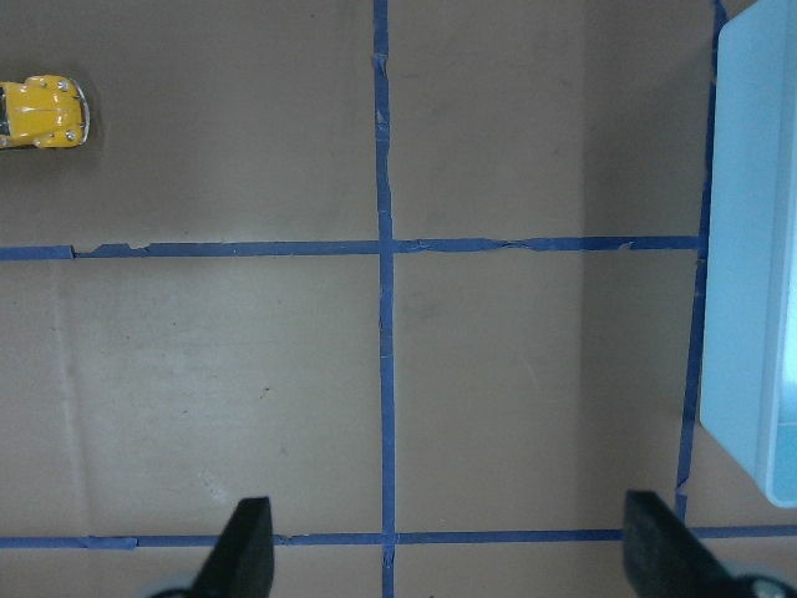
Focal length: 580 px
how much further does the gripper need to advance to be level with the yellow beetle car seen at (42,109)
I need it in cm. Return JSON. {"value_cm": 23.8}
